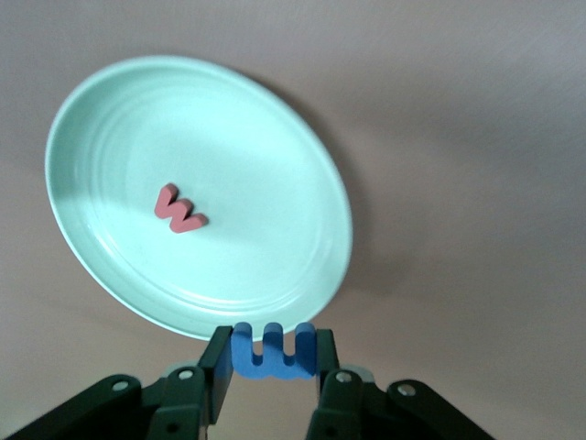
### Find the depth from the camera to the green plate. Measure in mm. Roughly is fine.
218 millimetres

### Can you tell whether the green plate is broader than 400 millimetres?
no

